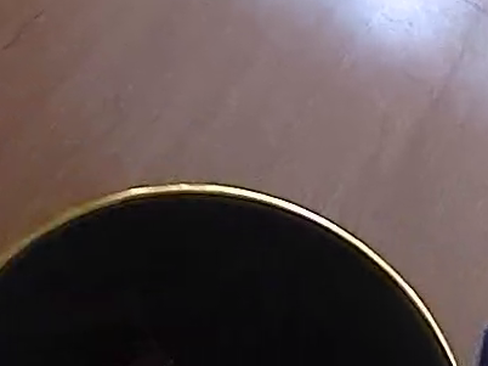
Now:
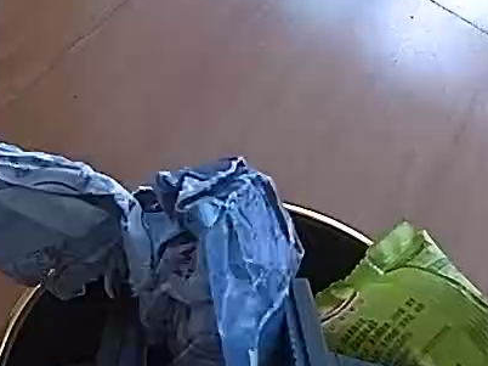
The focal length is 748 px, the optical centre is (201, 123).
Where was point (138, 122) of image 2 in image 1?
[100, 100]
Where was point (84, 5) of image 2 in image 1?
out of view
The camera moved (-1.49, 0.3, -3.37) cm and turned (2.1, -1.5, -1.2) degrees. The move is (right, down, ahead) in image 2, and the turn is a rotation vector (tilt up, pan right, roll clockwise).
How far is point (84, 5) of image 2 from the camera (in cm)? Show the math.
In image 1: out of view, so can't triangulate
Depth ≈ 82.4 cm
